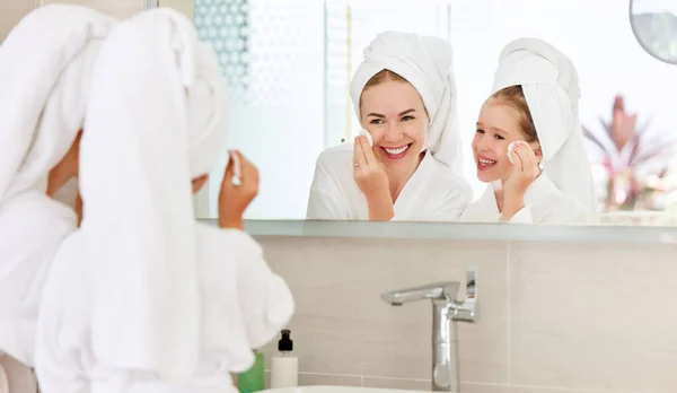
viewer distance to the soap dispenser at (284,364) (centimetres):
311
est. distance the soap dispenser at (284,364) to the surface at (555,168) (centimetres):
75
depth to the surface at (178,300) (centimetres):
225
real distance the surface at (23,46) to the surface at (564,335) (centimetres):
137
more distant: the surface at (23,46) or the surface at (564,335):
surface at (564,335)
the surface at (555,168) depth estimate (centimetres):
304
